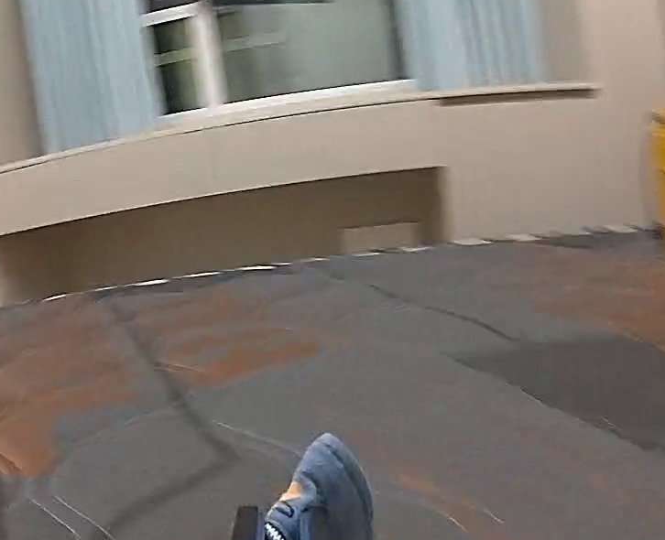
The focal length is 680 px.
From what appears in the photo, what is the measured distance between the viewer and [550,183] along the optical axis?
1801 millimetres

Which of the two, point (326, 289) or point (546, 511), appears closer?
point (546, 511)

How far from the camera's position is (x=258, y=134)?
1793 millimetres

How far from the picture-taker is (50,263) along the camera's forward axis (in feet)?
6.93

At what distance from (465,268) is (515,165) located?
80.8 centimetres

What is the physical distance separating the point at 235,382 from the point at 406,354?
0.18m

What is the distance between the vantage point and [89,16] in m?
2.15

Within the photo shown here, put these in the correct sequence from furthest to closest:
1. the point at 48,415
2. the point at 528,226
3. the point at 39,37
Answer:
1. the point at 39,37
2. the point at 528,226
3. the point at 48,415

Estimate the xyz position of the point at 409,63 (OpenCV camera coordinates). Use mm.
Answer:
(265, -701, 2219)

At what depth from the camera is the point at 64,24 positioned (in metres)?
2.14

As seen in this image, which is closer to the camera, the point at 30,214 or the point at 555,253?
the point at 555,253

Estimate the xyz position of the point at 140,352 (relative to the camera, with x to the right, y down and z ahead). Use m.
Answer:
(-0.251, 0.106, 0.861)

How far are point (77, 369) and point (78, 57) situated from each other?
1.69 metres

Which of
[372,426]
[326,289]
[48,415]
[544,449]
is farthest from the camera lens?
[326,289]

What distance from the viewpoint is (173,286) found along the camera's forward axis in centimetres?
127.6

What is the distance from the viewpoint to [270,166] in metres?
1.81

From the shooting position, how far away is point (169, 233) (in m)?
2.06

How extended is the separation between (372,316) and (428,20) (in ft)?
5.09

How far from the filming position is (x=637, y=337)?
685mm

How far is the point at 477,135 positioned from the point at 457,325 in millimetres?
1099

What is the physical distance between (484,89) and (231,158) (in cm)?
70.2

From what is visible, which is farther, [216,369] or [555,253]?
[555,253]

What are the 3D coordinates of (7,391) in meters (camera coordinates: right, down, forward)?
(-0.403, 0.142, 0.767)
